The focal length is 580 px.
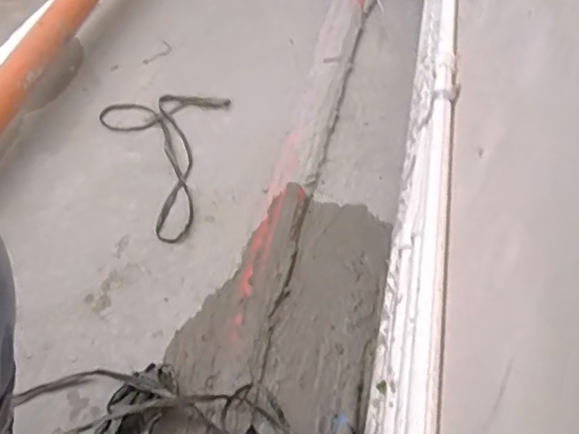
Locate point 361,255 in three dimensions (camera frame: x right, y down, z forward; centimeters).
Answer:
(11.4, 6.0, 101.6)

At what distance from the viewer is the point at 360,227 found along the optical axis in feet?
3.442

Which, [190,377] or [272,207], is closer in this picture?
[190,377]

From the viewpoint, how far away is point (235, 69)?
1.326m

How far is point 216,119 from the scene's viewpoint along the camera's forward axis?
1.219m

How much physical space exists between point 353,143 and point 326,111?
3.76 inches

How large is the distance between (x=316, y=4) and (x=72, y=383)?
1135 millimetres

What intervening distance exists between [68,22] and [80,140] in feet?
1.033

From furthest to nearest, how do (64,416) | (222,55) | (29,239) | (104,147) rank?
(222,55), (104,147), (29,239), (64,416)

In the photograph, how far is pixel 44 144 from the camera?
1110 mm

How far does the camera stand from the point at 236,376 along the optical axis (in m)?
0.828

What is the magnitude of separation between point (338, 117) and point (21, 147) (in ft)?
2.138

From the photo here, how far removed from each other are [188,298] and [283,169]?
323mm

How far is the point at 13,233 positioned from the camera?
0.958 m

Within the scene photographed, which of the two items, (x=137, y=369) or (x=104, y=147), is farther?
(x=104, y=147)

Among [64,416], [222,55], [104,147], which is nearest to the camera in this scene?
[64,416]

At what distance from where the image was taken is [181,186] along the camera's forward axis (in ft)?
3.520

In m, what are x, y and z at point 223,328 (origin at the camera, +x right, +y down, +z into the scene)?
(-0.101, 0.164, 0.883)

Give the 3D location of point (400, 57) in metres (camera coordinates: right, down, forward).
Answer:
(0.254, -0.377, 1.417)

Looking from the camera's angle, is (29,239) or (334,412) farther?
(29,239)

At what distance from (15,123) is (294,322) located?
0.686 m

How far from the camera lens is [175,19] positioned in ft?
4.888

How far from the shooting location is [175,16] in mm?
1499
